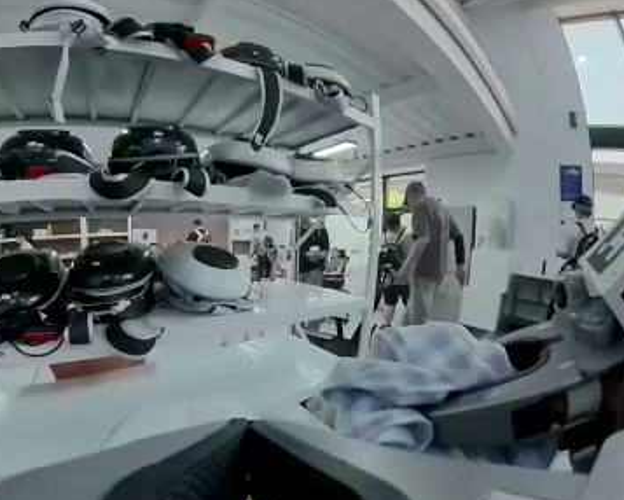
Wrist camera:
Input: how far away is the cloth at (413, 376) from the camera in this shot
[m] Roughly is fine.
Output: 0.15
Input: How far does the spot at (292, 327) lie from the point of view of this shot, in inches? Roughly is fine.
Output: 66
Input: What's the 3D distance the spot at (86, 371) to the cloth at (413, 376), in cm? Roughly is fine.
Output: 140
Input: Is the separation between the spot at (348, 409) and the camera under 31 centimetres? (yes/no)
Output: Yes.
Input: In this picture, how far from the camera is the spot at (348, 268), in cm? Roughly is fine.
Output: 506
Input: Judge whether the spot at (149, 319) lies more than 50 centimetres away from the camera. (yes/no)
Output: Yes.
